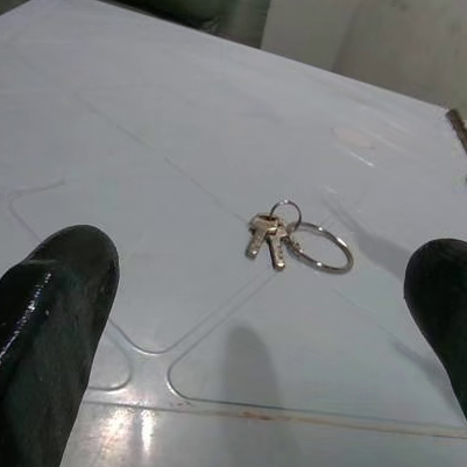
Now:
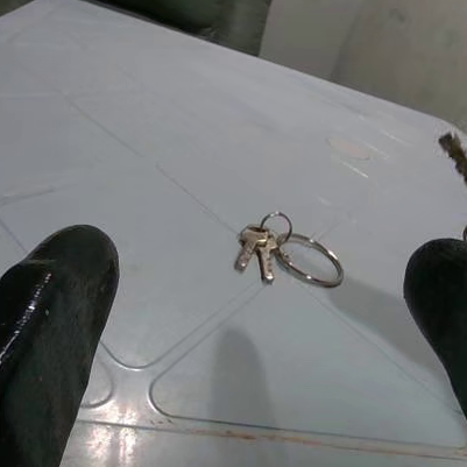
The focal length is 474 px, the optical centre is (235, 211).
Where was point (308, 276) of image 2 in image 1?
[318, 263]
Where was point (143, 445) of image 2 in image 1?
[164, 426]
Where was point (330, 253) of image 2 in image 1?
[339, 240]
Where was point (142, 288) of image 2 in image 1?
[156, 276]
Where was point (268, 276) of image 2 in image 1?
[279, 263]
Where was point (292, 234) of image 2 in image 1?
[302, 222]
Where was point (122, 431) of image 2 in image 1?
[143, 412]
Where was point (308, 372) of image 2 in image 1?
[321, 355]
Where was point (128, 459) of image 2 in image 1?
[150, 439]
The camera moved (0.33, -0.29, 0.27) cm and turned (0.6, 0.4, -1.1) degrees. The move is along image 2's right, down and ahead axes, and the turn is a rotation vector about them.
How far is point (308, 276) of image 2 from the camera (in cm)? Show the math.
Match in image 1: (318, 263)
Lens distortion: small
Without the rotation = (318, 263) rotated by (-0.6, -0.4, 1.1) degrees = (314, 270)
Parallax in x = 314 - 308 = 6 px, too small to triangulate
Depth by eye ≈ 24.8 cm
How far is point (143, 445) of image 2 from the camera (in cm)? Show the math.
Match in image 1: (164, 426)
Lens distortion: small
Without the rotation = (164, 426) rotated by (-0.6, -0.4, 1.1) degrees = (156, 431)
Parallax in y = 431 - 445 = -14 px
Pixels from centre = 431 - 211 = 220 px
Depth = (focal length × move down - pixels from centre × move ahead) / parallax = (474 × (-0.29) - 220 × 0.27) / (-14) = (-137.46 - 59.4) / (-14) = -196.86 / (-14) = 14.1 cm
